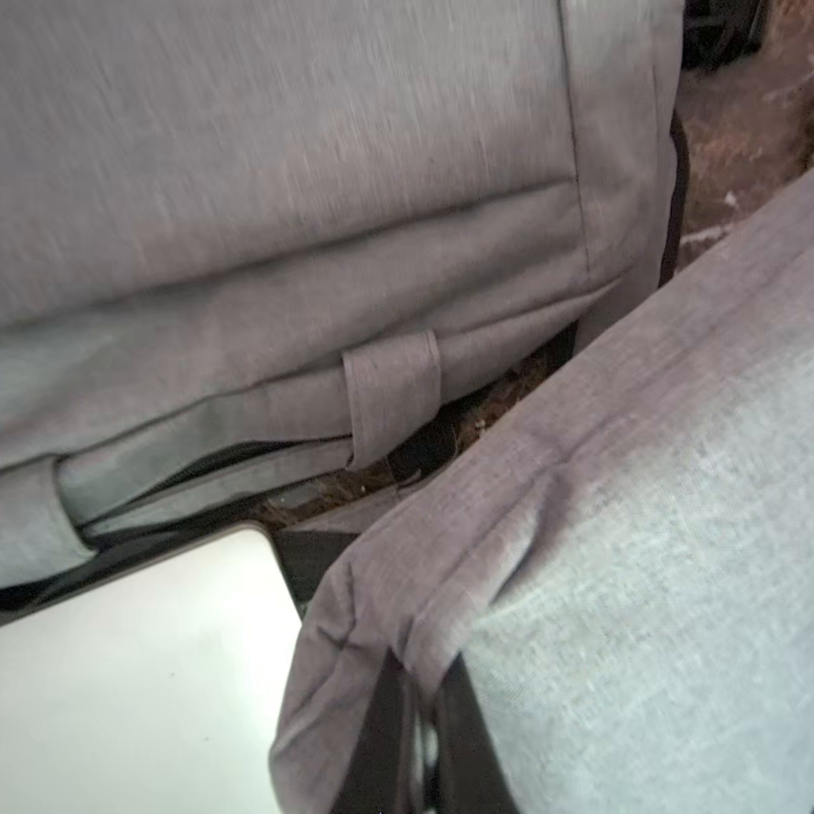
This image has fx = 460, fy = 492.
Quick one, camera's view: which side of the silver laptop at (x=67, y=669) is farther from the gripper, right or left?
left
Which half of the photo, right or left, would you crop off to keep the silver laptop at (x=67, y=669)?
right
